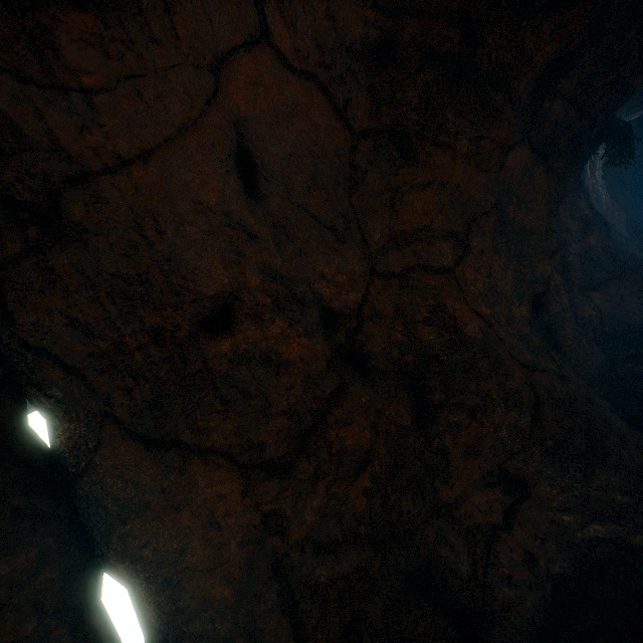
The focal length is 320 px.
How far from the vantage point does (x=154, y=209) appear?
6.18 ft

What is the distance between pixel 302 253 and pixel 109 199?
56.2 inches

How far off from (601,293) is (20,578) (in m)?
9.61

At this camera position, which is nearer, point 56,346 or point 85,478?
point 56,346

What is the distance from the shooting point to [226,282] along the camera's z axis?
7.13ft

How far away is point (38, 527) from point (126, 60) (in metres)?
2.40

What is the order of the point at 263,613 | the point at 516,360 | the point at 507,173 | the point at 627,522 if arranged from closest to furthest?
the point at 263,613 → the point at 627,522 → the point at 516,360 → the point at 507,173

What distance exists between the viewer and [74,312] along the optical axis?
5.62ft

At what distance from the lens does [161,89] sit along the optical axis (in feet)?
5.74

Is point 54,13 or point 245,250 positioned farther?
point 245,250

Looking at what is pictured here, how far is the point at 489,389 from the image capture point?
3297 millimetres

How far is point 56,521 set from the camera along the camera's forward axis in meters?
1.74

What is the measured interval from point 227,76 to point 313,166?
88 cm

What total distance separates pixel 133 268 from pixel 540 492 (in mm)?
3888

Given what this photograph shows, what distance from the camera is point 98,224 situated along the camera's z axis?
5.71 feet

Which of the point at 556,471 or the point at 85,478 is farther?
the point at 556,471

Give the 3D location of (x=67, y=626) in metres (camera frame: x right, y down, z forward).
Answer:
(-1.24, 1.49, 1.57)

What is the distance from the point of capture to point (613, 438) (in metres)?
3.20

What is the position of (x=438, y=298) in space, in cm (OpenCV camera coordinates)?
(123, -24, 337)

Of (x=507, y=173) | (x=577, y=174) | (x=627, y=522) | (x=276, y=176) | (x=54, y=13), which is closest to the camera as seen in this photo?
(x=54, y=13)

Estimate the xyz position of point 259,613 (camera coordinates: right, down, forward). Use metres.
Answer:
(-0.34, 1.63, 1.79)

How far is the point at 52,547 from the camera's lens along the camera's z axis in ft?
5.43

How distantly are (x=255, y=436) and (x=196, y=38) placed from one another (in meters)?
2.33
